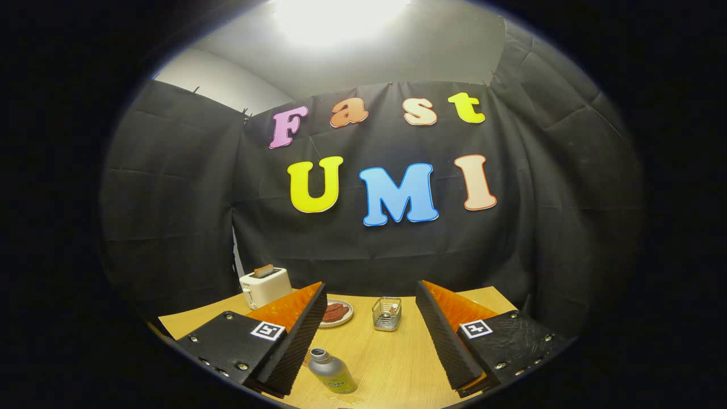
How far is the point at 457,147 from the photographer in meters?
0.78

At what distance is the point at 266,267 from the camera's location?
26.05 inches

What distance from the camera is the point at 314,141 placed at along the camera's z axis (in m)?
0.93

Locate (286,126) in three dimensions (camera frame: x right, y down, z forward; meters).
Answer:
(-0.522, -0.622, 0.992)

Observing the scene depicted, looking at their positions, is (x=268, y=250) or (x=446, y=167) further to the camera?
(x=268, y=250)

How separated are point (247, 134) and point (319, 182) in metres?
0.86

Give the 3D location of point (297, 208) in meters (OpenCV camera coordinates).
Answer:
(-0.365, -0.022, 0.910)

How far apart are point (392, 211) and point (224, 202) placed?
1.13m

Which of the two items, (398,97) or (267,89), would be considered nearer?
(398,97)

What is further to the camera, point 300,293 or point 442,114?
point 442,114

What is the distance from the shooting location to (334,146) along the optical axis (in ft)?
2.95

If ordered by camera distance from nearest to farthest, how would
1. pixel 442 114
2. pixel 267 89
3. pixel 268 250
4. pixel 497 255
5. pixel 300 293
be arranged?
pixel 300 293
pixel 497 255
pixel 442 114
pixel 268 250
pixel 267 89

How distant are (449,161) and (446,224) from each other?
1.088 ft

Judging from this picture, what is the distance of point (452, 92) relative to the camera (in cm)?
80.9

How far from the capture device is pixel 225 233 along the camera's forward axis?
99.5 centimetres

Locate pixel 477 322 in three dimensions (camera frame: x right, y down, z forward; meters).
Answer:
(0.056, 0.064, 0.065)

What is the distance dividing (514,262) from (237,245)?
1625mm

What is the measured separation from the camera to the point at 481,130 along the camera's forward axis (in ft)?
2.47

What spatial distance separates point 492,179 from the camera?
72.6 cm

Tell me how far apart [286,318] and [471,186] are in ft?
2.83

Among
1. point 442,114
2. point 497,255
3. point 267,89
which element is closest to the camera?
point 497,255

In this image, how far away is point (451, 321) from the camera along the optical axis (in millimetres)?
79

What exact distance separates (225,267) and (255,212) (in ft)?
1.71
